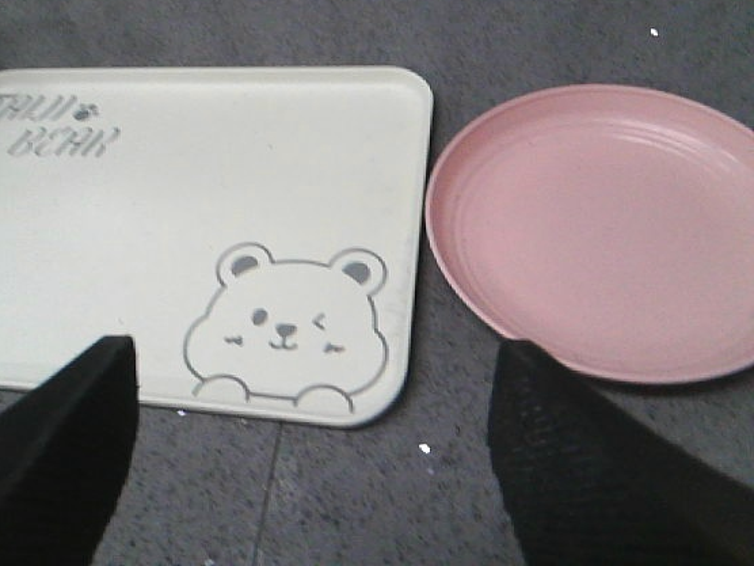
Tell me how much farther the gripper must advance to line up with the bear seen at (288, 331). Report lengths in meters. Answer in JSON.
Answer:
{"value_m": 0.23}
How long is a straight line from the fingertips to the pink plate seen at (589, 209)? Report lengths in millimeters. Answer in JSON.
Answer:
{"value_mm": 320}
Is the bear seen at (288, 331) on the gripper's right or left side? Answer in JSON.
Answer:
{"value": "left"}
